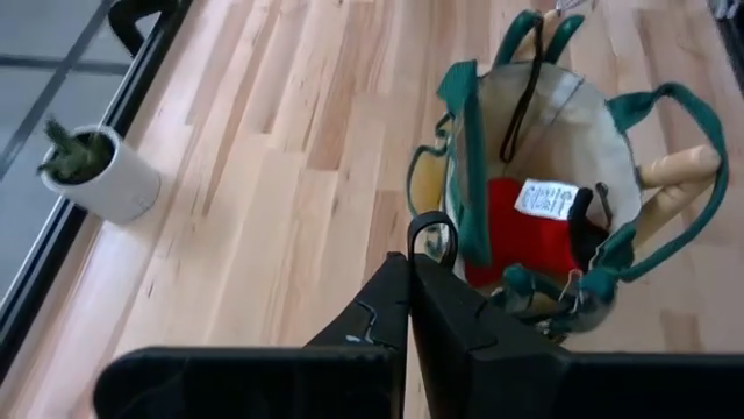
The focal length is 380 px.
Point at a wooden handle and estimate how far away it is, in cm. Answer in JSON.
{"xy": [691, 164], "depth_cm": 21.5}
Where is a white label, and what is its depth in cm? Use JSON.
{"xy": [546, 198], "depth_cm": 26.8}
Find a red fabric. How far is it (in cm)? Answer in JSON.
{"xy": [530, 239], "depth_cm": 27.4}
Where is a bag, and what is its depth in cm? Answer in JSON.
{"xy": [530, 132], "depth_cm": 32.7}
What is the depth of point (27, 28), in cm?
231.9
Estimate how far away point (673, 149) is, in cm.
42.4
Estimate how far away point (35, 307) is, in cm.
38.8
